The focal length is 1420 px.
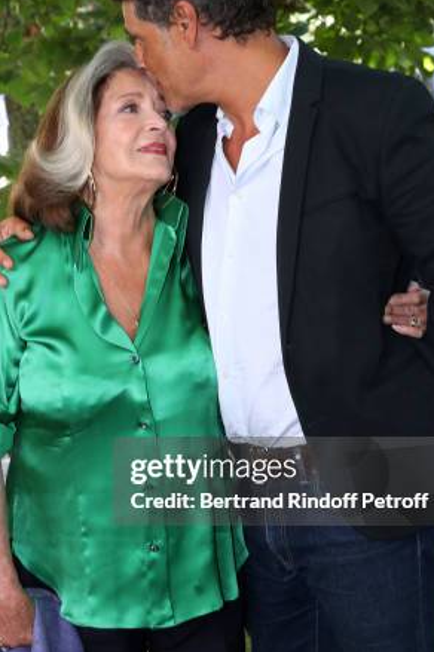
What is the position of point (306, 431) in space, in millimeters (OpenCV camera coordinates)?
(173, 203, 2723)

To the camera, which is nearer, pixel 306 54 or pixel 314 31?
pixel 306 54

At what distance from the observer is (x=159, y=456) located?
9.40 ft

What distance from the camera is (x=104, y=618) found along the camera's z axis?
9.52ft

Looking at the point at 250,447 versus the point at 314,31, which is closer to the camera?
the point at 250,447

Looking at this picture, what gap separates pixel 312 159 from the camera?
8.75 feet

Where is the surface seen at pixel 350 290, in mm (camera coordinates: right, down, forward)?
(249, -67, 2661)

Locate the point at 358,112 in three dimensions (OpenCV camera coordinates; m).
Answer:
(0.26, -0.40, 2.63)

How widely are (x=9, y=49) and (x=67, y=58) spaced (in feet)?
0.93

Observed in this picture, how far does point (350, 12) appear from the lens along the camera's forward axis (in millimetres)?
4835

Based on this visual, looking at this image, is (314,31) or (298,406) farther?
(314,31)

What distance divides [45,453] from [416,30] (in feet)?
8.66

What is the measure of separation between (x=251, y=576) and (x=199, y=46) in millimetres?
1119

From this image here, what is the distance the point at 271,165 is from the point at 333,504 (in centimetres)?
67

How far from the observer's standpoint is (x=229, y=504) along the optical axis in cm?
297

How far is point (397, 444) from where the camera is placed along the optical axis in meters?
2.75

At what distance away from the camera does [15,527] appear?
9.83ft

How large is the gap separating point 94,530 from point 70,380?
33 centimetres

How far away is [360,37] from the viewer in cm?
492

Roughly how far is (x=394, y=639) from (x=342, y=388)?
20.1 inches

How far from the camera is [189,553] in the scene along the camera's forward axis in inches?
116
